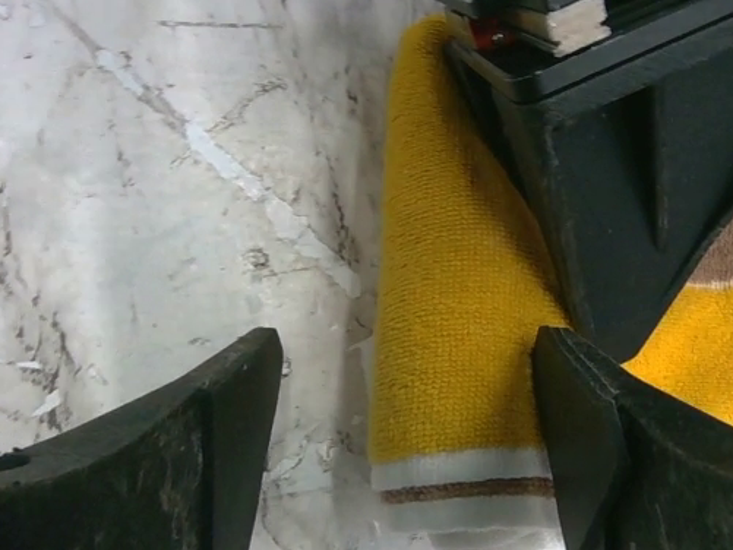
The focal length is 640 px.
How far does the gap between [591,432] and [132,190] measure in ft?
0.405

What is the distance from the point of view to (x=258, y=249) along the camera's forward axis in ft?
0.561

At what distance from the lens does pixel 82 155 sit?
162 mm

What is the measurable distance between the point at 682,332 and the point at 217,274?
136 mm

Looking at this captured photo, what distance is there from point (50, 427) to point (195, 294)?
1.70 inches

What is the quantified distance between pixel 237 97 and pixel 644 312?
119mm

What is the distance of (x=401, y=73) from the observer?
0.544 ft

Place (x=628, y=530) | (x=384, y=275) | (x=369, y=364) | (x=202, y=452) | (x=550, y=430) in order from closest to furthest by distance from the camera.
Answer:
1. (x=628, y=530)
2. (x=202, y=452)
3. (x=550, y=430)
4. (x=384, y=275)
5. (x=369, y=364)

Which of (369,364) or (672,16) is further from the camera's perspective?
(369,364)

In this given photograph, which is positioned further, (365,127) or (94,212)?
(365,127)

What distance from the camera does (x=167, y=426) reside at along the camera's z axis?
9.1 centimetres

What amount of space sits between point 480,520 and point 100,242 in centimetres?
11.0

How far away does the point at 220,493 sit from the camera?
0.358 ft

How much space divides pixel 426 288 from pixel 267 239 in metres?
0.050

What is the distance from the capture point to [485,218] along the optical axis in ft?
0.479

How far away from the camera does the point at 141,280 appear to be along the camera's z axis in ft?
0.532

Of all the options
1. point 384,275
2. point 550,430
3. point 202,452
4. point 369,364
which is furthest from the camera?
point 369,364

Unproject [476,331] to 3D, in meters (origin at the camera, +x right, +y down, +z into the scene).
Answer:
(0.025, 0.012, 0.139)

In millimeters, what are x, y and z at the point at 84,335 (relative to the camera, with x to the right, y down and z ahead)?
(-66, 14, 157)

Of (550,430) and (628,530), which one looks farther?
(550,430)

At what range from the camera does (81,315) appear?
15.8cm

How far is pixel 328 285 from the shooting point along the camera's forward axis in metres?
0.175

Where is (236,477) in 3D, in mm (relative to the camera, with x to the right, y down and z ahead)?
(-23, 37, 118)
